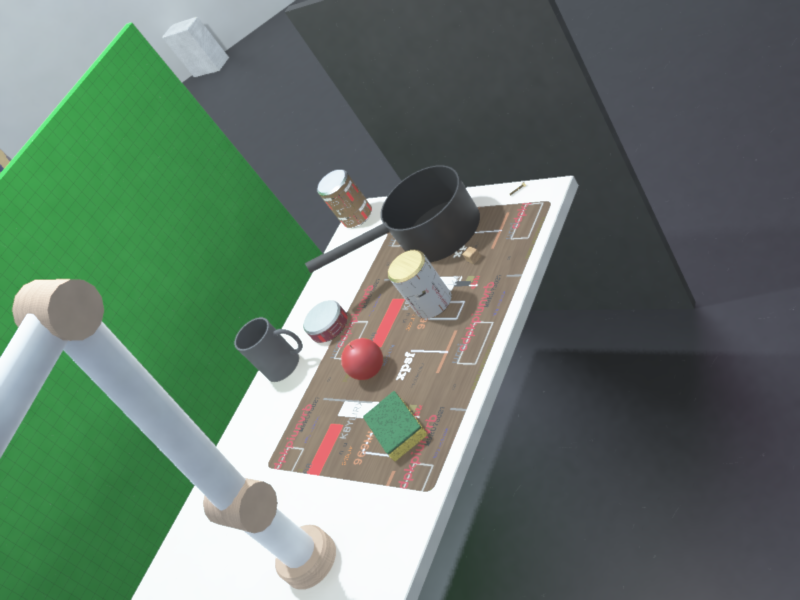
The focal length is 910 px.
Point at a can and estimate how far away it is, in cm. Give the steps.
Pixel: (325, 321)
Edge pixels: (310, 336), (340, 306)
Span in pixels = √((340 − 310)² + (336 − 306)²) = 42 px
Physical span ≈ 8.0 cm
Distance from the camera = focal length × physical span / span in pixels = 910 × 8.0 / 42 = 173.3 cm
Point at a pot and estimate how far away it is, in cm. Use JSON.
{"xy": [415, 210], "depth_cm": 182.4}
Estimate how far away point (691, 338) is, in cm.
208.1
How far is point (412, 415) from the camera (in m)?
1.453
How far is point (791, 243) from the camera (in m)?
2.112
